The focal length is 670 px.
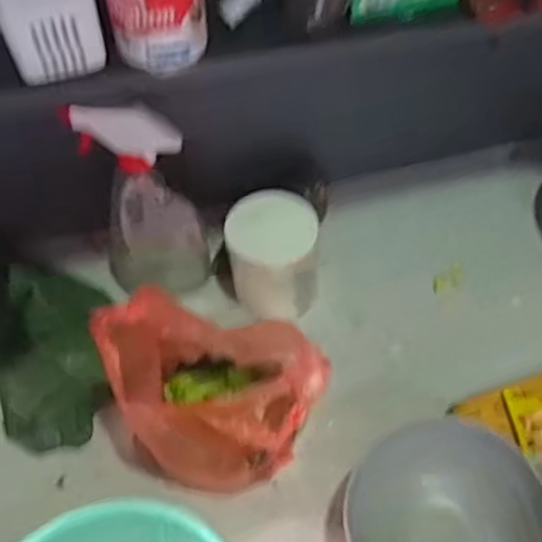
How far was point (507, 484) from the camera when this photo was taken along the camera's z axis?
1.715 feet

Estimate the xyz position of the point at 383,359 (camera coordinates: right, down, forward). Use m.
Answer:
(0.116, 0.091, 0.669)

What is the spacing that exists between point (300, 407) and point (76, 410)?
204mm

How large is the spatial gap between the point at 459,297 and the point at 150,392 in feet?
1.159

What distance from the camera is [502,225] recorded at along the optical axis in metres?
0.739

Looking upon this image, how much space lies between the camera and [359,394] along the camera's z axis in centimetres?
64.8

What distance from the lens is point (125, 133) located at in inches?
22.93

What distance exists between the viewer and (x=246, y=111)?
0.808m

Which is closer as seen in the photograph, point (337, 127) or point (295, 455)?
point (295, 455)

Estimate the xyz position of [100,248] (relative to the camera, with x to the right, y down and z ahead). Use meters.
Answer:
(-0.184, -0.024, 0.766)

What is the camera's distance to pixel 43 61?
1.721ft

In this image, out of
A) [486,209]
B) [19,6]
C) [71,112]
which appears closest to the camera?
[19,6]

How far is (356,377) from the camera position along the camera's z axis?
0.658 m

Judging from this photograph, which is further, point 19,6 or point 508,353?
point 508,353

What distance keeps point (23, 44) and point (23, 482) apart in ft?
1.301

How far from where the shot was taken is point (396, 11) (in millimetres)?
594

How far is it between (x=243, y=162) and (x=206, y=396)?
0.318m

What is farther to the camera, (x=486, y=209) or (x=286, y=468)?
(x=486, y=209)

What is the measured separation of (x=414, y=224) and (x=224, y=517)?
0.386m

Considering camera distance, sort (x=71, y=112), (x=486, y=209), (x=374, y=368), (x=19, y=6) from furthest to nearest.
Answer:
(x=486, y=209)
(x=374, y=368)
(x=71, y=112)
(x=19, y=6)

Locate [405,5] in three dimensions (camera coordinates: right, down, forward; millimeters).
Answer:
(122, -238, 592)

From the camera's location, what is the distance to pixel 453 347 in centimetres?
67.9

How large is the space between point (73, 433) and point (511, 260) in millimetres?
482
